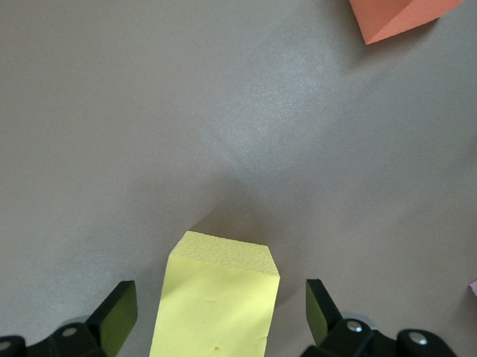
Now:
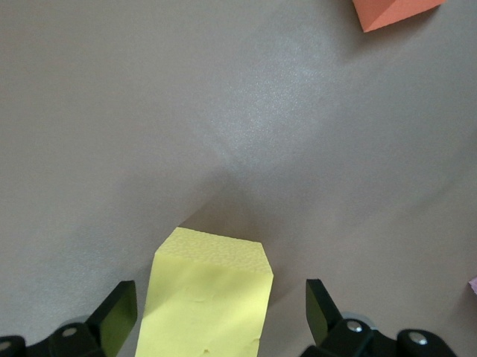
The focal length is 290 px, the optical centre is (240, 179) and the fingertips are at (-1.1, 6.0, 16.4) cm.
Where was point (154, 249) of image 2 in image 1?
[166, 252]
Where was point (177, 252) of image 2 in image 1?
[189, 255]
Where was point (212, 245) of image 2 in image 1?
[221, 248]
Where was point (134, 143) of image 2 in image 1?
[146, 150]
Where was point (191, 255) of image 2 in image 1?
[203, 257]
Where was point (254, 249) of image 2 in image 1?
[261, 252]
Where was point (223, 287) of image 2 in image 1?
[232, 288]
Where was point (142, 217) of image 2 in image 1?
[154, 221]
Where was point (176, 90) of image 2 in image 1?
[186, 100]
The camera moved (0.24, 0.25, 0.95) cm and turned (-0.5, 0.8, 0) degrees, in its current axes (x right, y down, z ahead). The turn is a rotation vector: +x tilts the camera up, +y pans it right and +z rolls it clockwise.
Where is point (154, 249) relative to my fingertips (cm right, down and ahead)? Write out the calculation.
Same point in image 1: (166, 252)
Lens distortion: small
Corrected for the turn = (166, 252) rotated by (0.5, -0.8, 0) degrees = (162, 250)
Disparity in x = 162 - 154 = 8 px, too small to triangulate
Depth by eye ≈ 19.9 cm
Right of the camera = (x - centre x) · depth / focal length = (154 - 240) · 19.9 / 290 = -5.9 cm
Down from the camera = (y - centre y) · depth / focal length = (249 - 179) · 19.9 / 290 = 4.8 cm
From the fingertips = (right, down, depth) - fingertips = (-5.9, 4.8, 19.9) - (-1.1, 6.0, 16.4) = (-4.8, -1.2, 3.5) cm
Would the fingertips close on that exact spot? no
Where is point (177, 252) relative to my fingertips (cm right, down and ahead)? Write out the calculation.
Same point in image 1: (189, 255)
Lens distortion: small
Corrected for the turn = (189, 255) rotated by (0.5, -0.8, 0) degrees = (185, 252)
Disparity in x = 185 - 177 = 8 px, too small to triangulate
Depth by eye ≈ 14.6 cm
Right of the camera = (x - centre x) · depth / focal length = (177 - 240) · 14.6 / 290 = -3.2 cm
Down from the camera = (y - centre y) · depth / focal length = (252 - 179) · 14.6 / 290 = 3.7 cm
From the fingertips = (right, down, depth) - fingertips = (-3.2, 3.7, 14.6) - (-1.1, 6.0, 16.4) = (-2.1, -2.3, -1.8) cm
Would the fingertips close on that exact spot? no
